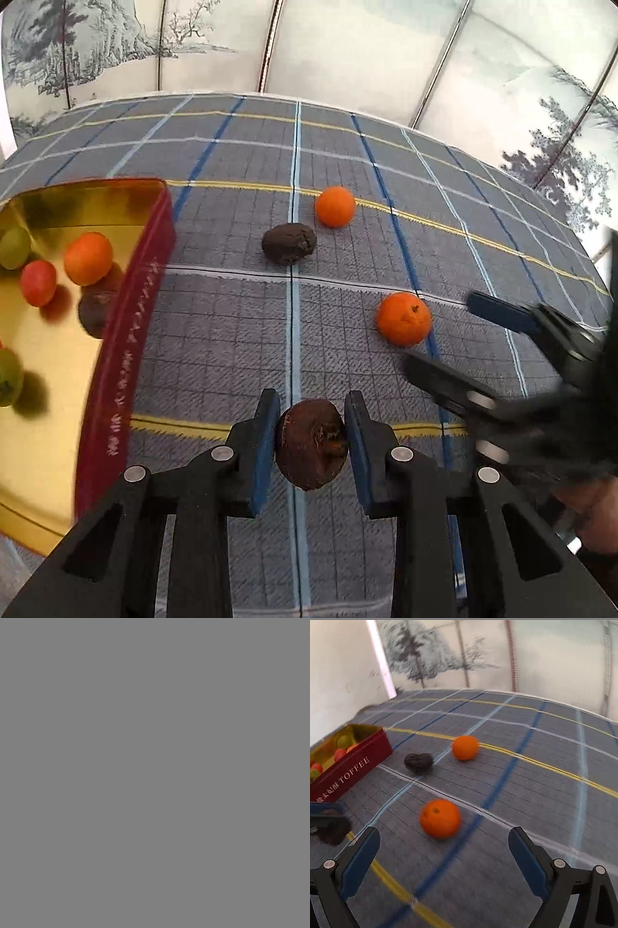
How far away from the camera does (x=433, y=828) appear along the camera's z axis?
5.50 inches

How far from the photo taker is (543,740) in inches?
10.36

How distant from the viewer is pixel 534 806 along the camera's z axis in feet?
0.55

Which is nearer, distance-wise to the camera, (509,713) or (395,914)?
(395,914)

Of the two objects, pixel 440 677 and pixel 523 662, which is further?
pixel 440 677

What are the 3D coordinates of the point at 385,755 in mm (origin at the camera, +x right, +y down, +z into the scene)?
(-136, -33, 268)

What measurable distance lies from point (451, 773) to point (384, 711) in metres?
0.46

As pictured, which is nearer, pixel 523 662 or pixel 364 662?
pixel 523 662

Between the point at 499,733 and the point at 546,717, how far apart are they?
5.79 inches

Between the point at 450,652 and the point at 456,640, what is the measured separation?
0.405 ft

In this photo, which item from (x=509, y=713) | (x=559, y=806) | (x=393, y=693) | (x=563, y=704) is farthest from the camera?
(x=393, y=693)

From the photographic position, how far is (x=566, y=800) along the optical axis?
0.548 ft

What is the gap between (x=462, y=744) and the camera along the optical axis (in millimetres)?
223

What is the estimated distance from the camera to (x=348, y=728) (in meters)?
0.33

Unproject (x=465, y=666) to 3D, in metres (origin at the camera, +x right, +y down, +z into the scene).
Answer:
(0.031, -0.795, 1.059)

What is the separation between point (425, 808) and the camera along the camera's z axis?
0.15 m

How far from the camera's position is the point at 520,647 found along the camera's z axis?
2.049ft

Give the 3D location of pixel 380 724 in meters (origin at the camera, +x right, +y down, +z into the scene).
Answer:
(-0.233, -0.143, 0.416)

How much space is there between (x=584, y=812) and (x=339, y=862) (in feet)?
0.72

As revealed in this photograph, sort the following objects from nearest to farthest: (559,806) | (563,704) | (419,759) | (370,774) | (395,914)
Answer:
(395,914) < (559,806) < (419,759) < (370,774) < (563,704)

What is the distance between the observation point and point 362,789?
215 millimetres

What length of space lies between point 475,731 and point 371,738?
0.18 metres

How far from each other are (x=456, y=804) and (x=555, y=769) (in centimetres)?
14.4
